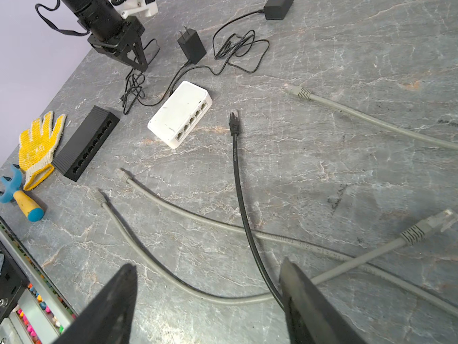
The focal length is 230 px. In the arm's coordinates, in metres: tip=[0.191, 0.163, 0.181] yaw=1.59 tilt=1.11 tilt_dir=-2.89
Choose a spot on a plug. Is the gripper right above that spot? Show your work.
Plug: at (190, 41)
Going straight down, the gripper lands at: (277, 294)
Error right in the picture: about -0.088 m
Error up in the picture: about 0.376 m
Picture right, in the arm's axes = (cos(yaw), sin(yaw)) = (cos(1.59), sin(1.59)) = (-0.019, 1.000)
Picture up, in the arm's axes = (-sin(yaw), cos(yaw)) = (-1.000, -0.019)
Move = error right * picture right + error up * picture up = -0.088 * (-0.019, 1.000) + 0.376 * (-1.000, -0.019) = (-0.374, -0.095) m
New position = tip + move = (0.191, 0.163) + (-0.374, -0.095) = (-0.183, 0.068) m
Distance to move = sqrt((-0.374)^2 + (-0.095)^2) = 0.386 m
Lined up (within 0.02 m)? 0.386 >= 0.02, so no
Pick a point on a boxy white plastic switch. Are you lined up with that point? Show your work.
Boxy white plastic switch: at (185, 107)
Going straight down, the gripper lands at: (277, 294)
Error right in the picture: about -0.101 m
Error up in the picture: about 0.246 m
Picture right, in the arm's axes = (cos(yaw), sin(yaw)) = (cos(1.59), sin(1.59)) = (-0.019, 1.000)
Picture up, in the arm's axes = (-sin(yaw), cos(yaw)) = (-1.000, -0.019)
Move = error right * picture right + error up * picture up = -0.101 * (-0.019, 1.000) + 0.246 * (-1.000, -0.019) = (-0.244, -0.106) m
New position = tip + move = (0.191, 0.163) + (-0.244, -0.106) = (-0.053, 0.057) m
Distance to move = sqrt((-0.244)^2 + (-0.106)^2) = 0.266 m
Lined up (within 0.02 m)? 0.266 >= 0.02, so no
